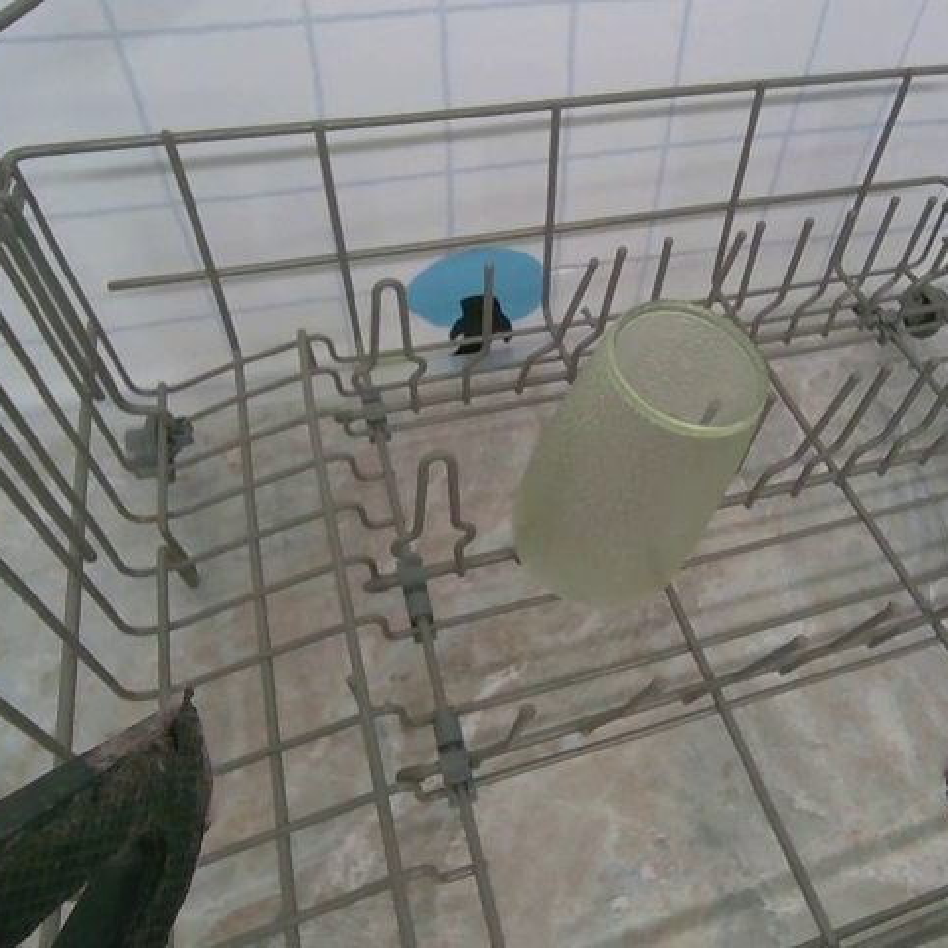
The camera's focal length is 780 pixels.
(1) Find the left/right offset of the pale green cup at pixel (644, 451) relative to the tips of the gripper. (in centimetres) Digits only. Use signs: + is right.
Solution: +2.1
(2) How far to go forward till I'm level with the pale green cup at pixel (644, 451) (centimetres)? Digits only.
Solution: 15.8
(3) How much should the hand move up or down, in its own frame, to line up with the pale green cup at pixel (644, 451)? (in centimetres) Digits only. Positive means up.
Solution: -3.5
